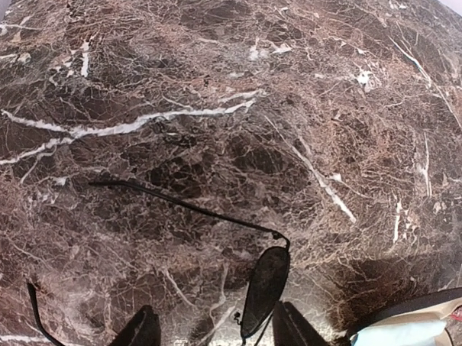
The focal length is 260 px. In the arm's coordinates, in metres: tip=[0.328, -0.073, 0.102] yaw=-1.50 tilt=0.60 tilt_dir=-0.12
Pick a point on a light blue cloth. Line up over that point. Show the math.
Light blue cloth: at (406, 341)
Where the gripper would land: (200, 272)
Offset right in the picture ≈ 0.198 m
Offset up in the picture ≈ -0.096 m
Picture right, in the arm's axes = (cos(yaw), sin(yaw)) = (cos(-1.50), sin(-1.50)) = (0.071, -0.997)
Picture up, in the arm's axes = (-sin(yaw), cos(yaw)) = (0.997, 0.071)
Move = offset right × picture right + offset up × picture up = 0.198 × (0.071, -0.997) + (-0.096) × (0.997, 0.071) = (-0.082, -0.204) m
Target = tip + move = (0.328, -0.073) + (-0.082, -0.204) = (0.246, -0.277) m
Length of the move = √((-0.082)² + (-0.204)²) = 0.220 m
Lined up before moving (within 0.02 m)? 0.220 ≥ 0.02, so no
